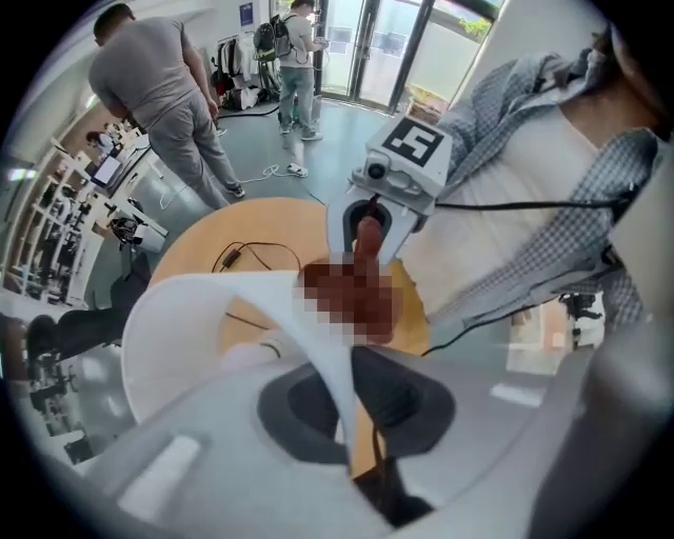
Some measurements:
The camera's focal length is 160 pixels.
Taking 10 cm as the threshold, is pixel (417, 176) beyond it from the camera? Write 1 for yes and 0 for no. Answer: 1
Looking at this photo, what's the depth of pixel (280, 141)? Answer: 154.7 cm
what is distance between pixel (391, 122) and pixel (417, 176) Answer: 7.1 cm
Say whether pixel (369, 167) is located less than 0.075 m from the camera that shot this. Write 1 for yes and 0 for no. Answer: 0
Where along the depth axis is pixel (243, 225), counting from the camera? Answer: 45.9 cm
